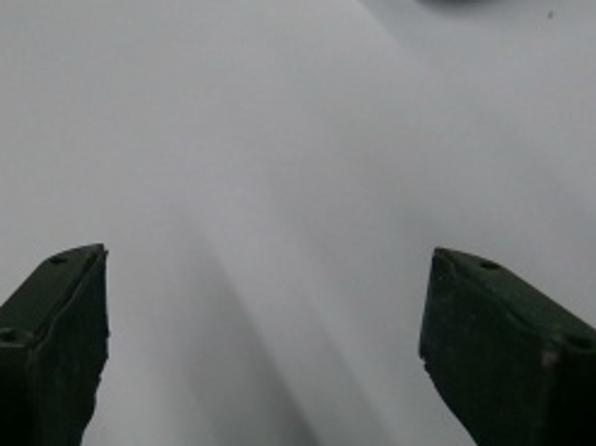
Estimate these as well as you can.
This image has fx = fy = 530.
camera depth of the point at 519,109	17.6 centimetres
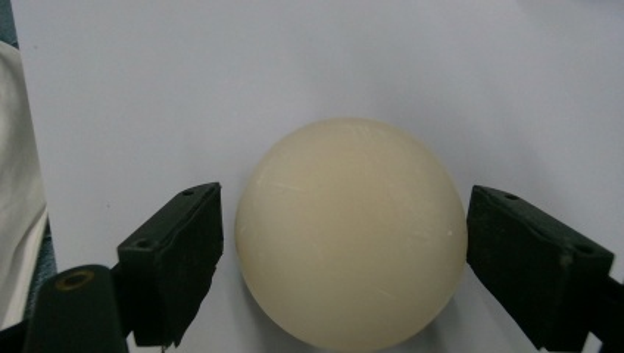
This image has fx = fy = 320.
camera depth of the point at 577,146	12.8 centimetres
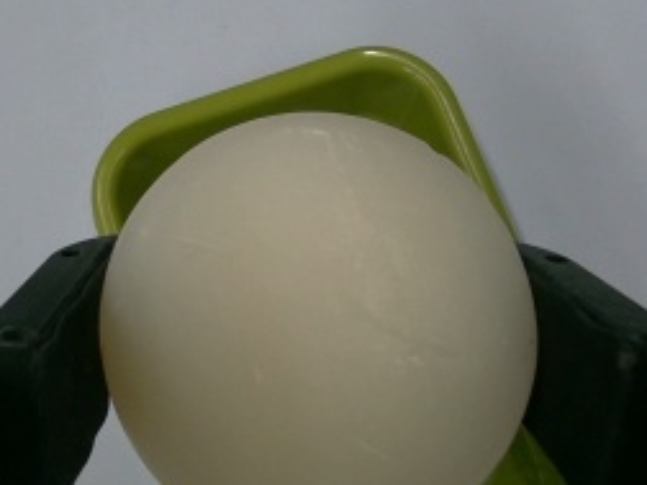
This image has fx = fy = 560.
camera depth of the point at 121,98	17.5 centimetres
